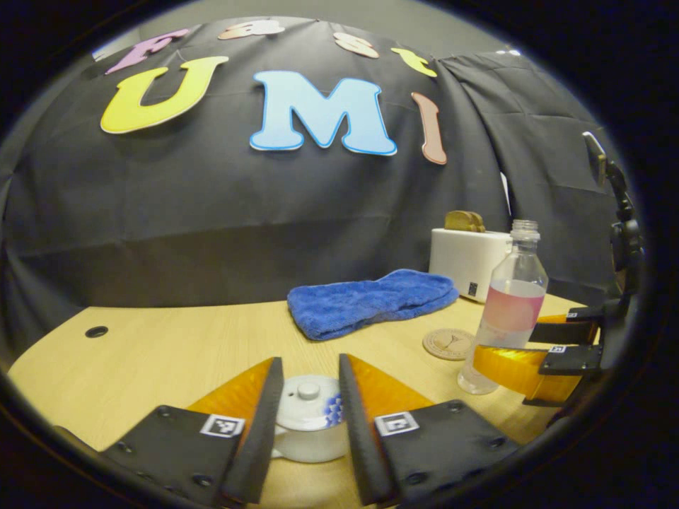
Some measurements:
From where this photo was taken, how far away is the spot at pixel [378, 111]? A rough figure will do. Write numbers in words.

five hundred thirty-one millimetres

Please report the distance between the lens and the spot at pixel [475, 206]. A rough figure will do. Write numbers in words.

seven hundred forty-five millimetres

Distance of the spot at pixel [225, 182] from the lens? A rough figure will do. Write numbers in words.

four hundred thirteen millimetres

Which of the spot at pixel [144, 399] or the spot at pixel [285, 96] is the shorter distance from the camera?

the spot at pixel [144, 399]

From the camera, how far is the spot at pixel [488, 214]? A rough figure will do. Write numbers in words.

seven hundred ninety-one millimetres

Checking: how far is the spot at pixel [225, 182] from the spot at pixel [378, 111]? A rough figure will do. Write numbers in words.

four hundred eighty-six millimetres

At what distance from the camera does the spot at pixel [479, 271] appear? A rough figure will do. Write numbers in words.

four hundred forty-six millimetres

